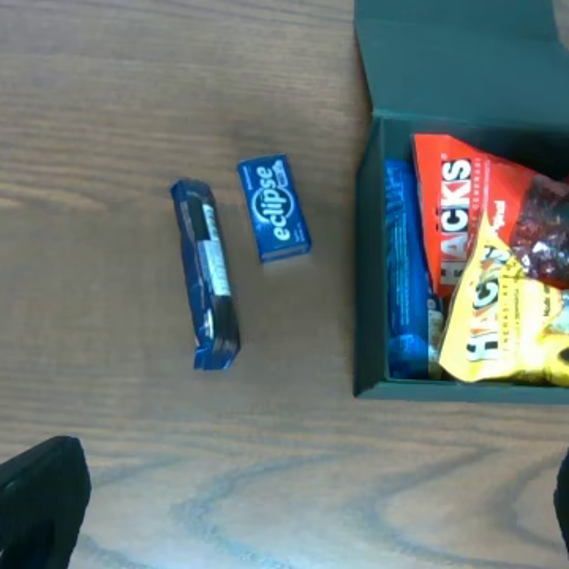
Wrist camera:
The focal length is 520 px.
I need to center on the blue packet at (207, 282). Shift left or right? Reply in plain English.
Going by the photo, left.

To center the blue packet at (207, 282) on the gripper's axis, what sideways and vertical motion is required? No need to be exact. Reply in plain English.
It's 74 mm to the left and 79 mm down.

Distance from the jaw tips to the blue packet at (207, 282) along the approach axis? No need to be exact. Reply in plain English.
It's 242 mm.

